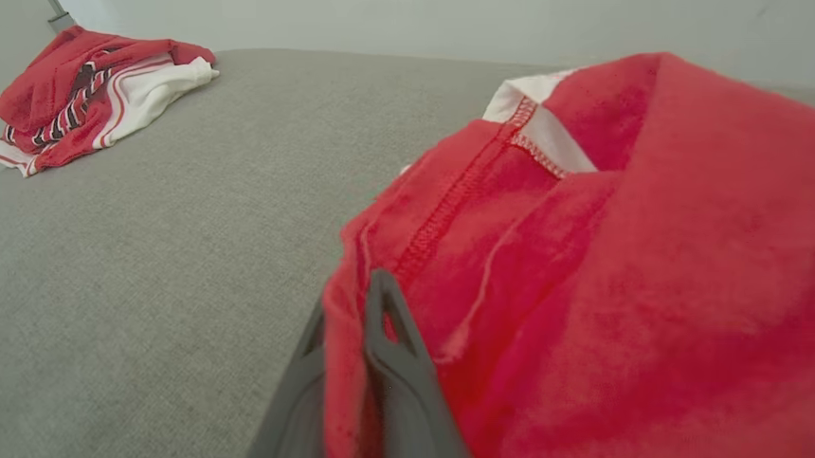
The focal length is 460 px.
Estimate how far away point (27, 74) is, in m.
0.426
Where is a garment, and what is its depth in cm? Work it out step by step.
Pixel: (100, 82)
Edge pixels: (0, 136), (172, 40)
Span in pixels = sqrt((172 - 0)^2 + (136 - 40)^2) = 197 px
Real span: about 18.6 cm
Depth = focal length * real span / span in pixels = 460 * 18.6 / 197 = 43.4 cm
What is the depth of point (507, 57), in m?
0.507
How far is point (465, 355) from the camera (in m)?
0.127
